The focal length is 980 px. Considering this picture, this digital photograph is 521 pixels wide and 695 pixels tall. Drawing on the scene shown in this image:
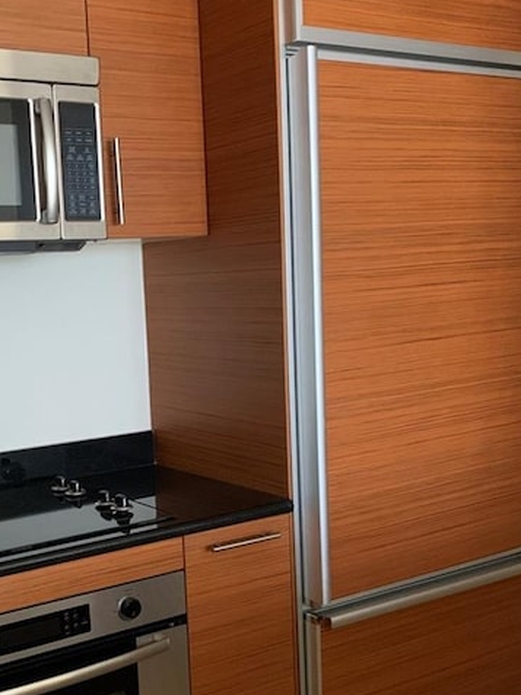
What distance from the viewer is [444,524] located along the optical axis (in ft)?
8.20

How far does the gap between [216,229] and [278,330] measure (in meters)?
0.33

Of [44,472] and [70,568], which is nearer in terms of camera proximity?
[70,568]

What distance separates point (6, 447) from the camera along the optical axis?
249 centimetres

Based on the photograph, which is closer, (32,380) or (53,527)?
(53,527)

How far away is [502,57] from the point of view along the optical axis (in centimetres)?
255

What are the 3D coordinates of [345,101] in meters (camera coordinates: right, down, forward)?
(0.18, -0.54, 2.24)

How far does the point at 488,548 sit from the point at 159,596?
0.99 m

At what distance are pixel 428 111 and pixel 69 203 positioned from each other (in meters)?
0.87

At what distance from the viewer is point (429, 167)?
7.90 feet

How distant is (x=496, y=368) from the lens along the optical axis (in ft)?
8.52

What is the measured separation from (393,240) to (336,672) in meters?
1.03

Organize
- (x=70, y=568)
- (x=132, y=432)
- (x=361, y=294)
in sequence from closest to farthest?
(x=70, y=568) → (x=361, y=294) → (x=132, y=432)

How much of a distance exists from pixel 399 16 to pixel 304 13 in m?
0.28

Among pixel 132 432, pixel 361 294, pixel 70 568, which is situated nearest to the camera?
pixel 70 568

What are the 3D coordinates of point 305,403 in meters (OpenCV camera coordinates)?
(0.10, 0.13, 2.24)

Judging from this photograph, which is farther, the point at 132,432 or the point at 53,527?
the point at 132,432

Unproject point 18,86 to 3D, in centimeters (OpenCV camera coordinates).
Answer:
(-51, -55, 210)

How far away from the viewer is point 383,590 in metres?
2.39

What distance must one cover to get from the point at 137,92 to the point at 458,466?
47.5 inches

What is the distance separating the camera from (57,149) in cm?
214

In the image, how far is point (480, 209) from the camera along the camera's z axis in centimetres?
252

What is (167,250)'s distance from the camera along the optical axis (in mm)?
2599
